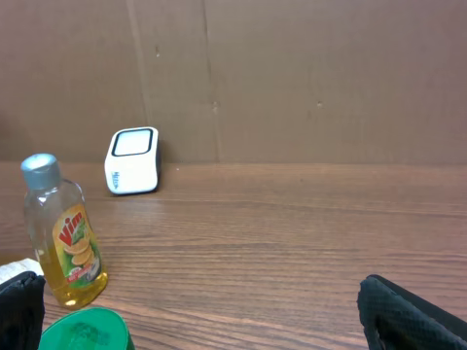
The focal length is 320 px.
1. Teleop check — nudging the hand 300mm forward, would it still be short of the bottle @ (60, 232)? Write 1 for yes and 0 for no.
0
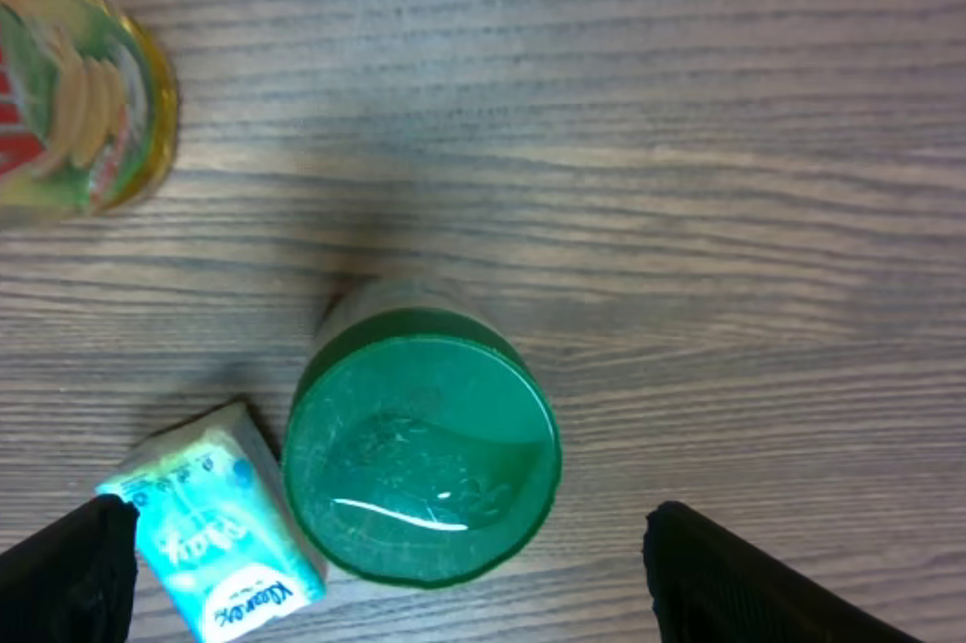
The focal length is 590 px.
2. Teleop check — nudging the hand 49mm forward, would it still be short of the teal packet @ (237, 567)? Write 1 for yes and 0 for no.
1
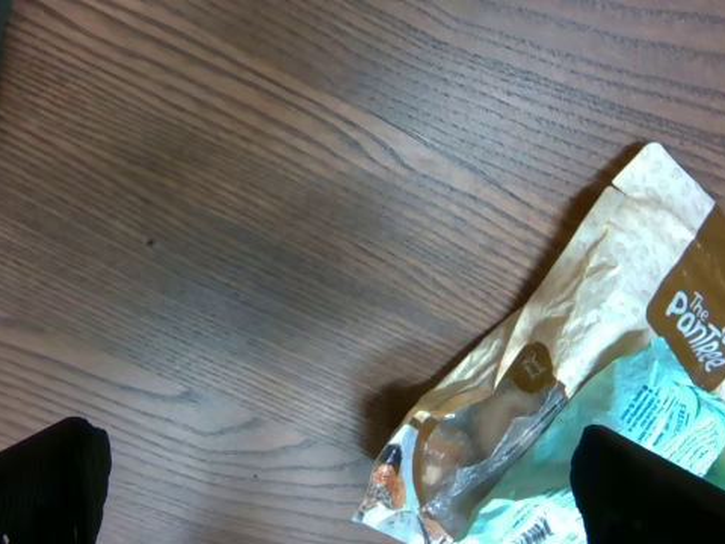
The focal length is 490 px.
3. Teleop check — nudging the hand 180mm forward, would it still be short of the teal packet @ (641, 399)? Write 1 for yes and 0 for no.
0
